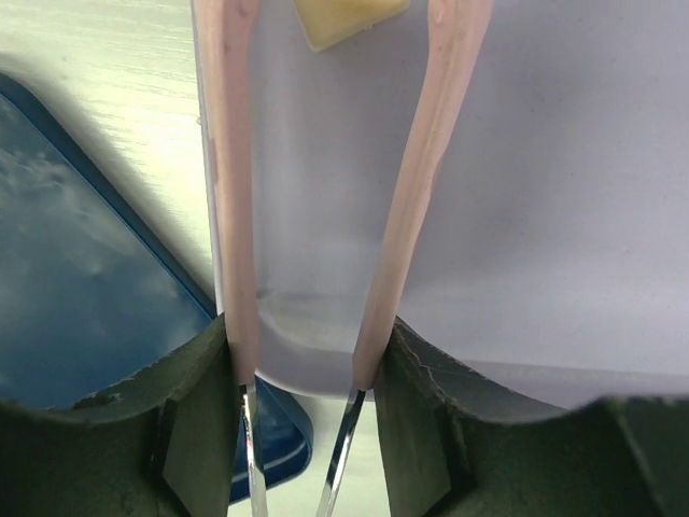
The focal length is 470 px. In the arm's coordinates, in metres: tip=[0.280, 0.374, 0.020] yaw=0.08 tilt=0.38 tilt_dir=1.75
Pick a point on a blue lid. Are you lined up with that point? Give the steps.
Blue lid: at (30, 296)
Where the gripper would land: (308, 297)
Gap right in the picture ≈ -0.099 m
Gap up in the picture ≈ -0.004 m
Picture right, in the arm's axes = (cos(yaw), sin(yaw)) = (cos(0.08), sin(0.08)) = (0.997, 0.080)
Picture up, in the arm's axes = (-sin(yaw), cos(yaw)) = (-0.080, 0.997)
Move = gap right × picture right + gap up × picture up = -0.099 × (0.997, 0.080) + (-0.004) × (-0.080, 0.997) = (-0.098, -0.012) m
Target = tip + move = (0.280, 0.374) + (-0.098, -0.012) = (0.182, 0.362) m
Length of the move = √((-0.098)² + (-0.012)²) = 0.099 m
Lined up (within 0.02 m)? 0.099 ≥ 0.02, so no
